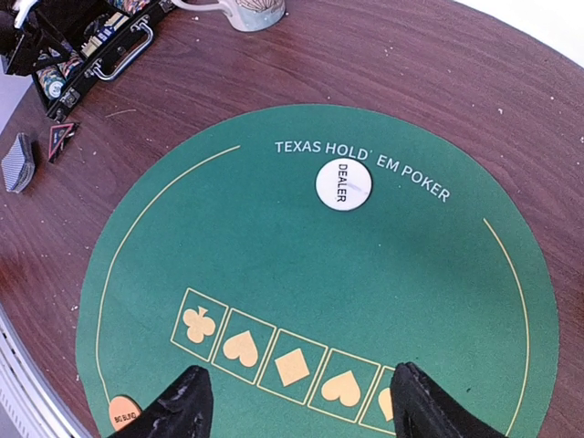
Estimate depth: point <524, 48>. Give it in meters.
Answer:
0.274 meters.
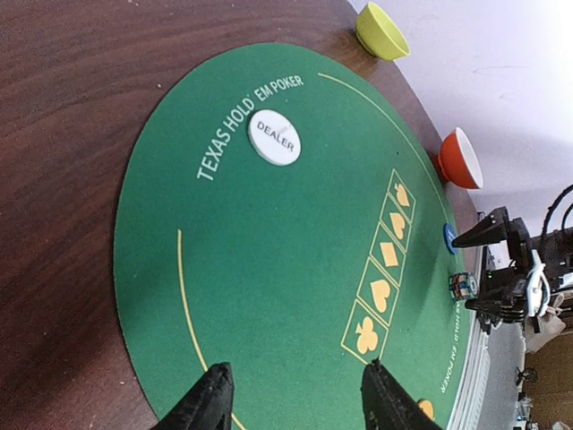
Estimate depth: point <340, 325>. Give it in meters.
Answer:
0.219 meters.
